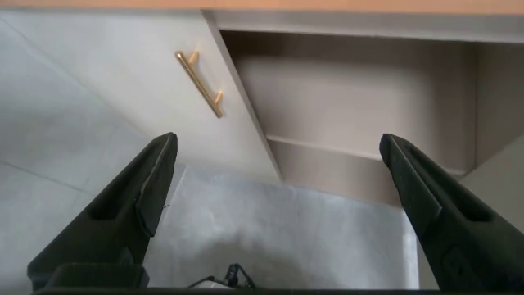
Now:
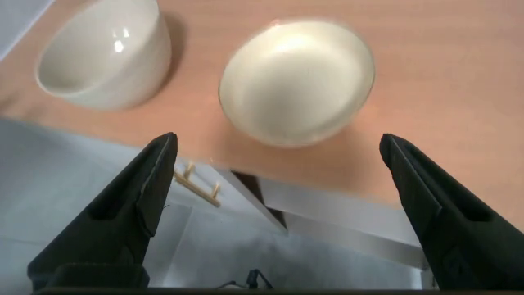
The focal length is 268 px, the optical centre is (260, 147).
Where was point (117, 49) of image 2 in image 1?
out of view
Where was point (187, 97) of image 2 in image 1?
out of view
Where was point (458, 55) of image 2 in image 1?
out of view
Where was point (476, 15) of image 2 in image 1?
out of view
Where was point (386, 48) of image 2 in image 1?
out of view
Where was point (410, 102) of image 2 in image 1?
out of view
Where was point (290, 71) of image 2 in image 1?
out of view
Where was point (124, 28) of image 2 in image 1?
out of view
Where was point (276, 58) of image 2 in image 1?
out of view
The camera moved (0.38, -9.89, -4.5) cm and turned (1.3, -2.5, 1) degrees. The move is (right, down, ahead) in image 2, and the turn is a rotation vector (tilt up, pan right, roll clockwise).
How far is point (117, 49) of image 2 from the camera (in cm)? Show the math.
In image 1: out of view, so can't triangulate
Estimated depth ≈ 35.7 cm
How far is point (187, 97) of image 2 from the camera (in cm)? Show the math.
In image 1: out of view, so can't triangulate
Estimated depth ≈ 30.4 cm
